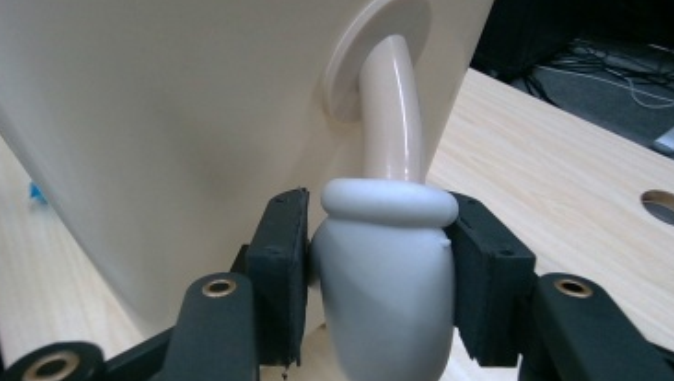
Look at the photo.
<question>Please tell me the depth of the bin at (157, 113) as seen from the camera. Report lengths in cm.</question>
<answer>Its depth is about 7.3 cm.</answer>
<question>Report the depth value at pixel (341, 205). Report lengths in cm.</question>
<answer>8.2 cm, roughly.</answer>
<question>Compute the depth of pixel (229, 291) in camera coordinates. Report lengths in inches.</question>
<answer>It's about 2.6 in away.</answer>
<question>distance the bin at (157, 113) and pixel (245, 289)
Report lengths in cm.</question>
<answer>It comes to 3.6 cm.</answer>
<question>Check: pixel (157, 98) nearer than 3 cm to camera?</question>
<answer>No</answer>
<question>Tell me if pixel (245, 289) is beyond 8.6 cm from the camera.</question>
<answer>No</answer>
